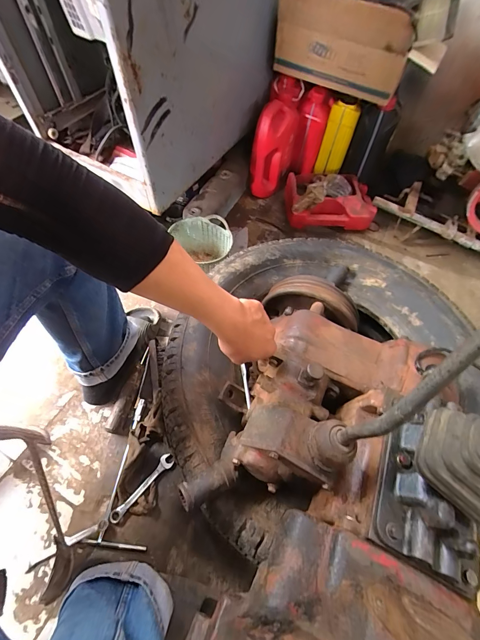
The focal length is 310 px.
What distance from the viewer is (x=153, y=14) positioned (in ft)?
1.701

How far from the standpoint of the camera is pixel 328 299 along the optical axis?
61.6 cm

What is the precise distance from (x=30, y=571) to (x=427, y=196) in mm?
1315

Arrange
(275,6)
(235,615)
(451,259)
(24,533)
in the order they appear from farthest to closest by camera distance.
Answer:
(451,259) > (275,6) > (24,533) > (235,615)

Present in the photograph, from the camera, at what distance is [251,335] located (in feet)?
1.375

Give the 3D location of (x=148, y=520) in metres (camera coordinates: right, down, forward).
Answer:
(-0.188, 0.412, 0.632)

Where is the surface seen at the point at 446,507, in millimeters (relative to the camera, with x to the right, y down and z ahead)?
(225, 204, 335)

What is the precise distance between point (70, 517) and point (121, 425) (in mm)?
190

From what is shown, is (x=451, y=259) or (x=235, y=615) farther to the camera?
(x=451, y=259)

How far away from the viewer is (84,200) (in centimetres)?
27.7

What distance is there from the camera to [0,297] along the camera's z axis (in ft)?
1.225

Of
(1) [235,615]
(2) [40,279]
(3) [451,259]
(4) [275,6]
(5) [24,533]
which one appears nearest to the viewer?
(1) [235,615]

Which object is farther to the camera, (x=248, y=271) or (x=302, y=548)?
(x=248, y=271)

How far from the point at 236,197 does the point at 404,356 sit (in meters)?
0.772

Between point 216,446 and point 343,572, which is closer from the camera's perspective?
point 343,572

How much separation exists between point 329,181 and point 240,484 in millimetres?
867

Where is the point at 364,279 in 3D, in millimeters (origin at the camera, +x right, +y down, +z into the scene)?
(301, -97, 742)

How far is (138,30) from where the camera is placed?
51.4cm

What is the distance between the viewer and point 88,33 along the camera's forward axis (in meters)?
0.677

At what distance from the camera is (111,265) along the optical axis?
0.311 metres

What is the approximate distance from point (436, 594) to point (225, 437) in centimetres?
34.2

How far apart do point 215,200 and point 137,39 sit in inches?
19.57

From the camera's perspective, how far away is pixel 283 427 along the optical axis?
1.384 feet
